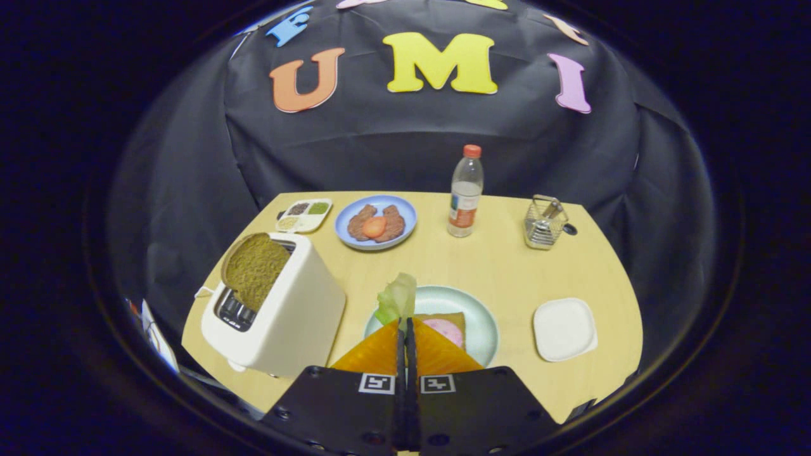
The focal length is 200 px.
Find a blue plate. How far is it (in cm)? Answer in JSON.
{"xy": [381, 200], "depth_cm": 57.5}
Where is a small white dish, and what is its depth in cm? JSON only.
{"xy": [564, 318], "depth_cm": 27.5}
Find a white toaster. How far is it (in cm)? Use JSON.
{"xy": [274, 341], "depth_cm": 13.9}
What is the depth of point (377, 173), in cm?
73.2
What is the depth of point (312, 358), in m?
0.198
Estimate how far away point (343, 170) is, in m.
0.719
